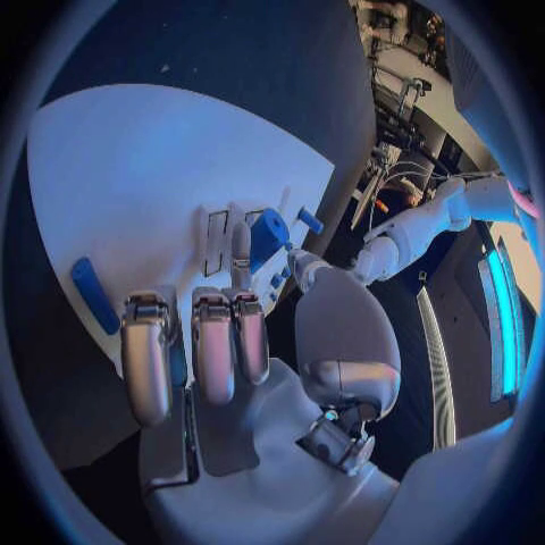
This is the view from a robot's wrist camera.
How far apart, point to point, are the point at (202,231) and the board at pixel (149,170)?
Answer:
About 2.4 inches.
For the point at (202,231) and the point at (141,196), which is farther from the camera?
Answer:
The point at (202,231).
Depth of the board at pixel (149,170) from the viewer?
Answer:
About 2.7 inches.
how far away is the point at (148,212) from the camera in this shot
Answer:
About 3.2 inches.
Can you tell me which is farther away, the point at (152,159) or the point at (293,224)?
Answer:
The point at (293,224).
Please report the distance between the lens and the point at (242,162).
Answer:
About 4.8 inches.
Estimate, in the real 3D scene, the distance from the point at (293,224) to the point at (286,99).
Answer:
About 6.4 inches.
